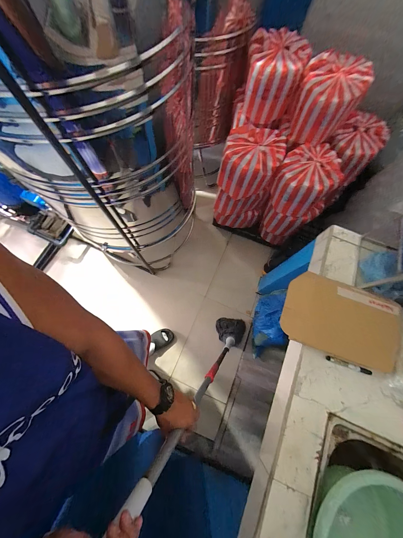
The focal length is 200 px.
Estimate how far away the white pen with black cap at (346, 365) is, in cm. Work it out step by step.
Opposite edges: (325, 357), (372, 374)
Physical size ≈ 15.8 cm
Size in pixels = √((372 − 325)² + (374 − 357)²) = 50 px
Depth = focal length × physical size / size in pixels = 200 × 15.8 / 50 = 63.2 cm
